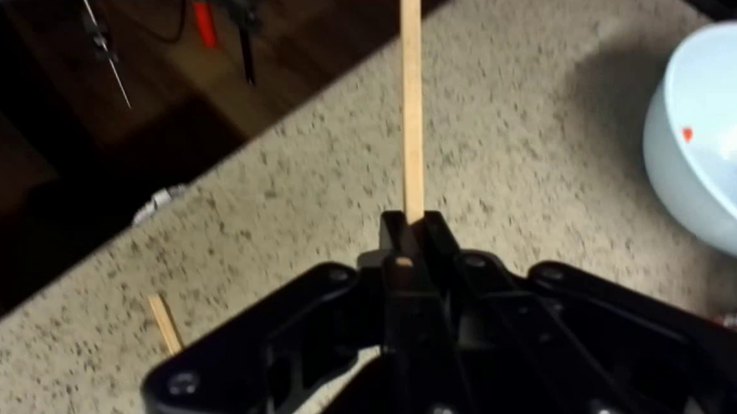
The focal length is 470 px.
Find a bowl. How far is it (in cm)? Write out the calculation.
Location: (676, 174)
Edge pixels: (689, 34), (689, 231)
Size in pixels = 231 - 34 = 197 px
Physical size ≈ 13.6 cm
Distance = focal length × physical size / size in pixels = 470 × 13.6 / 197 = 32.4 cm
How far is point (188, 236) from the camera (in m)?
0.313
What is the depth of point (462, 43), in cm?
41.0
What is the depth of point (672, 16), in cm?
44.8
